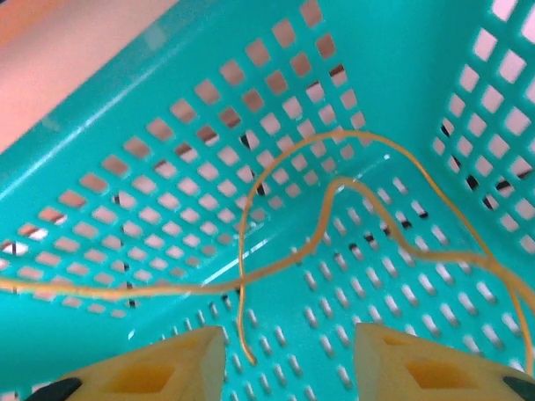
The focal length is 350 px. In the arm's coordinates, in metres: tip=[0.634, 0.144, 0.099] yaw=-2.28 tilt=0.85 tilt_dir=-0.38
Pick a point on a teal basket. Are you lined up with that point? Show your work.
Teal basket: at (176, 53)
Spot straight below the gripper: (346, 338)
Offset right in the image ≈ -0.024 m
Offset up in the image ≈ 0.081 m
Image right, in the arm's axes = (cos(yaw), sin(yaw)) = (cos(-2.28), sin(-2.28)) = (-0.651, -0.759)
Image up, in the arm's axes = (-sin(yaw), cos(yaw)) = (0.759, -0.651)
Move = offset right · image right + offset up · image up = -0.024 · (-0.651, -0.759) + 0.081 · (0.759, -0.651) = (0.077, -0.035) m
Target = tip + move = (0.634, 0.144) + (0.077, -0.035) = (0.711, 0.109) m
Distance to move = √(0.077² + (-0.035)²) = 0.085 m
Lined up (within 0.02 m)? 0.085 ≥ 0.02, so no
